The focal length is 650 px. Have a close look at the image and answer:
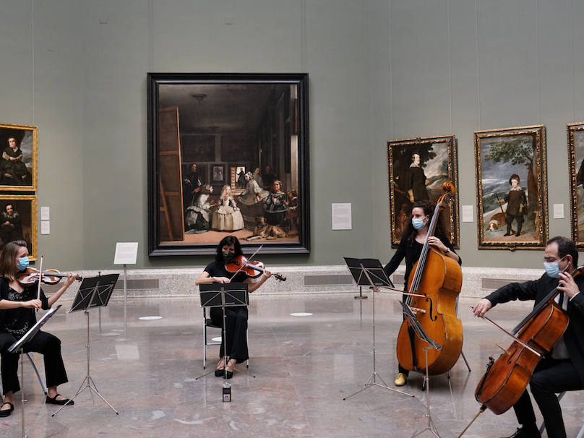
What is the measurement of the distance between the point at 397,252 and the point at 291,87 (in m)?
8.33

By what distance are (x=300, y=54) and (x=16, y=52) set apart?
20.2 feet

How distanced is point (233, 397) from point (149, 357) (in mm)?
2153

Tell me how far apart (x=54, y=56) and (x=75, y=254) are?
4265mm

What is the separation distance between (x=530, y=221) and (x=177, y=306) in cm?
710

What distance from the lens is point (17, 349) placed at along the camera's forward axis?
5.45m

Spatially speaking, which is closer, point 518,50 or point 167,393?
point 167,393

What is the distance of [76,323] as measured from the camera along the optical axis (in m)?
10.8

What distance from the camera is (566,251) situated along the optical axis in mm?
4815

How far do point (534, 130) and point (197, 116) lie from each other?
22.4ft

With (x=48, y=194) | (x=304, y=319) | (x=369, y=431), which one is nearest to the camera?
(x=369, y=431)

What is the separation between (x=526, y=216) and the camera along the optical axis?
43.8 feet

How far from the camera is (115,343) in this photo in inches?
350

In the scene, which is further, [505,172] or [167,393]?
[505,172]

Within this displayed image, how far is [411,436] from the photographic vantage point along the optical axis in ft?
16.9

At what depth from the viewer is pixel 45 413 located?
5.59m

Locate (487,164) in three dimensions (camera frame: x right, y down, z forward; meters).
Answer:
(3.93, -1.11, 13.73)

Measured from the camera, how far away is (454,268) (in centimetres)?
632

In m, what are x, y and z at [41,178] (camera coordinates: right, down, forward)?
(-5.21, -0.83, 12.97)

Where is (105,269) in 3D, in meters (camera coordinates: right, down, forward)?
(-4.08, 1.12, 13.78)

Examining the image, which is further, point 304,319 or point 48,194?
point 48,194

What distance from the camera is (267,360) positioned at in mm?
7904

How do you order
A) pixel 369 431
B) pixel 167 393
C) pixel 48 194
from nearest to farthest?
pixel 369 431 < pixel 167 393 < pixel 48 194
